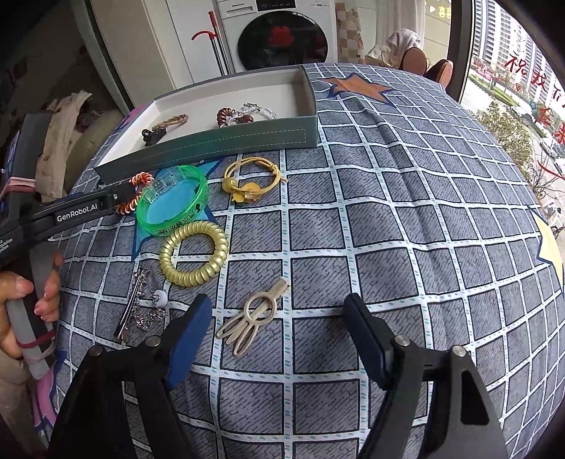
| d(point 191,324, the cream hair clip located at 253,316) | 1.8 in. |
| closer: the cream hair clip located at 253,316 or point 191,324 | Point 191,324. |
| camera range to point 131,86 | 27.1 in. |
| measured depth of point 272,168 | 7.1 in. |
| dist point 431,352 to point 372,269 | 2.9 in. |
